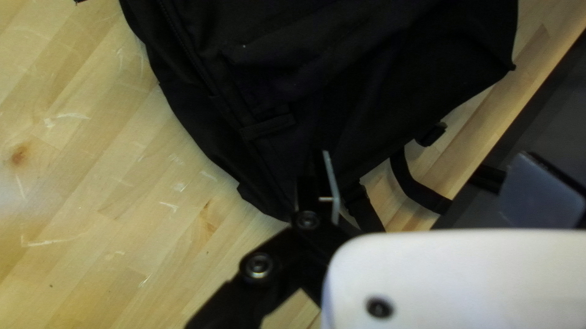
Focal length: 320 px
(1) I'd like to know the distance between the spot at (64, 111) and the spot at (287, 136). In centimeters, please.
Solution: 19.8 centimeters
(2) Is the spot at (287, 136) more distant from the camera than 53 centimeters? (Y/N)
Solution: N
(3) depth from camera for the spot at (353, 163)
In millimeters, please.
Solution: 318 millimeters
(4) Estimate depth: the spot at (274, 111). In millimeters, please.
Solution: 281 millimeters
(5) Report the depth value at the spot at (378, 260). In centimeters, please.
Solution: 8.3 centimeters
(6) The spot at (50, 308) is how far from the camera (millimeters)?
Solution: 321 millimeters
